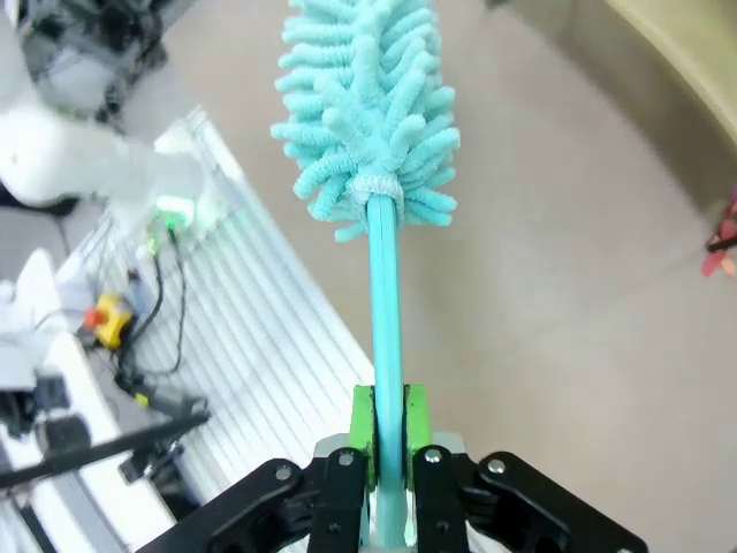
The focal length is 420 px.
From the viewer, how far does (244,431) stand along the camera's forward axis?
0.663 meters

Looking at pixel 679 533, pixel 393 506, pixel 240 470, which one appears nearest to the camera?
pixel 393 506

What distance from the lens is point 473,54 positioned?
437 mm

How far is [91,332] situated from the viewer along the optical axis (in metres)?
0.715

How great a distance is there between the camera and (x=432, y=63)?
5.42 inches

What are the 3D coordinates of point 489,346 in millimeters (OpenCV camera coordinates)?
(132, 64, 426)

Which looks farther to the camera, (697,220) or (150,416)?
(150,416)

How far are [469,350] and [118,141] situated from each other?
0.562 meters

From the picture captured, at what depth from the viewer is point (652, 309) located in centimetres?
37.3

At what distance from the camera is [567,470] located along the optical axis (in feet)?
1.293

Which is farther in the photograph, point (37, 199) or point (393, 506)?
point (37, 199)

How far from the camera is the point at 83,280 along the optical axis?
0.801 metres

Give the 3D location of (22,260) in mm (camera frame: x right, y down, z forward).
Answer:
(-2138, -154, 1947)

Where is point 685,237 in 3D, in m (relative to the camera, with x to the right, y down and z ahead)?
(0.354, -0.053, 0.361)

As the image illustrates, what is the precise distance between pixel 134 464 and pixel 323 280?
500 mm

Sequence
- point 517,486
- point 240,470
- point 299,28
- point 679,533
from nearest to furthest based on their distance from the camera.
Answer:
point 517,486 < point 299,28 < point 679,533 < point 240,470

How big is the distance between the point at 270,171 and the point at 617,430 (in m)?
0.519

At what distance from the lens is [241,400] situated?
2.185ft

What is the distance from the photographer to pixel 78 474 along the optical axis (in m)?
0.660

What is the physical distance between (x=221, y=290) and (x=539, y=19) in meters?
0.637

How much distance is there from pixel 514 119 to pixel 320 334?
1.344ft

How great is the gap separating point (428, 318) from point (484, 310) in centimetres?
6.1

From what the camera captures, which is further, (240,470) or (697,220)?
(240,470)
